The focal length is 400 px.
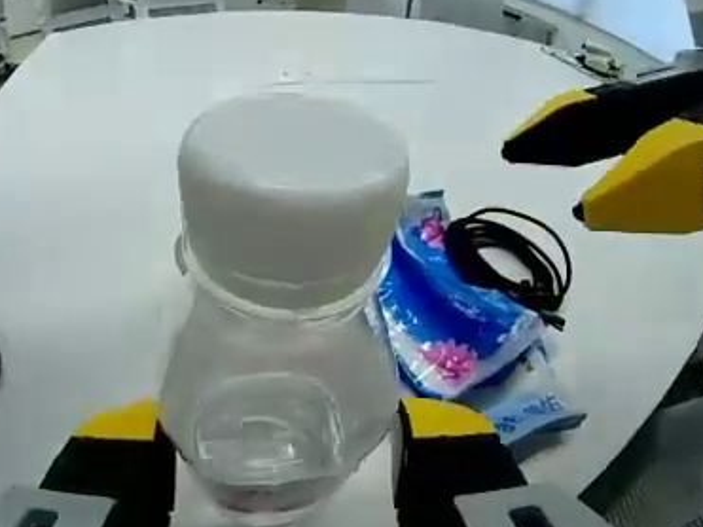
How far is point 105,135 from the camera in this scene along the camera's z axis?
36.1 cm

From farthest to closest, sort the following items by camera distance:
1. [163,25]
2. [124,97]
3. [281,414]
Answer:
[163,25], [124,97], [281,414]

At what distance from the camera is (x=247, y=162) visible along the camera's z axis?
0.05 metres

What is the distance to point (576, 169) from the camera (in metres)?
0.50

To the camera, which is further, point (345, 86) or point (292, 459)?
point (345, 86)

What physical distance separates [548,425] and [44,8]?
2.73 m

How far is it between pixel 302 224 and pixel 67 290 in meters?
0.25

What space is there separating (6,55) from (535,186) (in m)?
3.12

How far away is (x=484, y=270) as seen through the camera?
0.27 metres

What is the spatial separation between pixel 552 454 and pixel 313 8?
3875mm

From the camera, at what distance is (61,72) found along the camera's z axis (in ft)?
1.59

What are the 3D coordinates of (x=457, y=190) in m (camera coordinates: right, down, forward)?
(0.108, -0.071, 0.390)

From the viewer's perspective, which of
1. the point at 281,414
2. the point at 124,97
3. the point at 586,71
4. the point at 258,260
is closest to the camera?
the point at 258,260

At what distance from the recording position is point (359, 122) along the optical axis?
0.06 m

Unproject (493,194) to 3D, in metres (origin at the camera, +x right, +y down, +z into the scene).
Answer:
(0.151, -0.069, 0.398)

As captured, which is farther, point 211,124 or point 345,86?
point 345,86

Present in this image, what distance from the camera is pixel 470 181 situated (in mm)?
409

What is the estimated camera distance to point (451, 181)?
40.2 centimetres

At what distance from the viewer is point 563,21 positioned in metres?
2.08

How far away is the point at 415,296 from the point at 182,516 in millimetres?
177

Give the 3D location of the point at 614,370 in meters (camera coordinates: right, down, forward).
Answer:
(0.207, 0.086, 0.254)

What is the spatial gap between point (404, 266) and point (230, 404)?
0.19 meters

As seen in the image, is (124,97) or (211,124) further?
(124,97)
